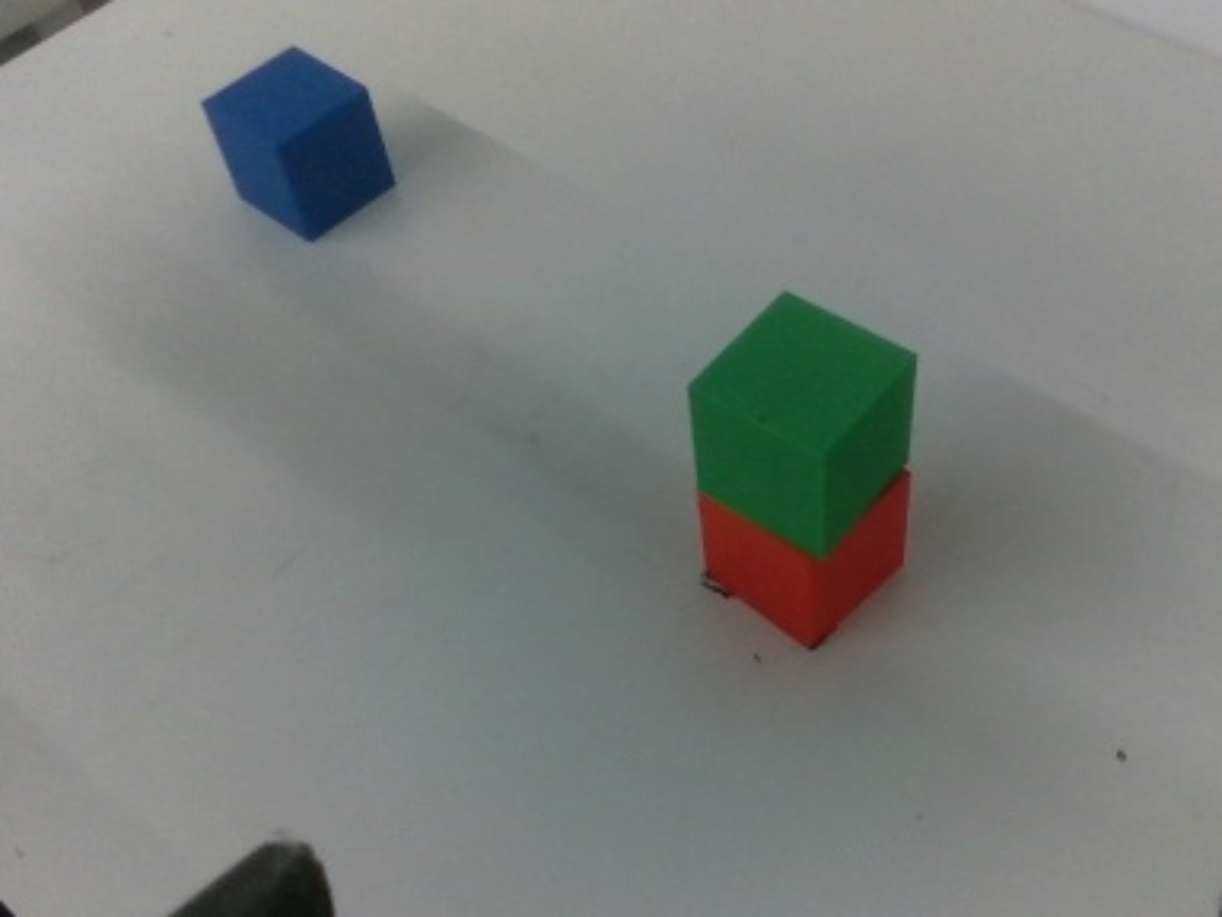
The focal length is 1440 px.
> How wide do my fingers need to spread to hold the green cube near (x=803, y=393)? Use a full sentence.
The true width of the green cube near (x=803, y=393) is 2.7 in.
> Check which of the blue cube near (x=294, y=113) and the green cube near (x=803, y=393) is farther from the camera. Use a full sentence.
Of the blue cube near (x=294, y=113) and the green cube near (x=803, y=393), the more remote from the camera is the blue cube.
> How long would a straight line from the blue cube near (x=294, y=113) to the green cube near (x=803, y=393) be? Use a full sentence.
The segment joining the blue cube near (x=294, y=113) and the green cube near (x=803, y=393) has a length of 11.7 in.
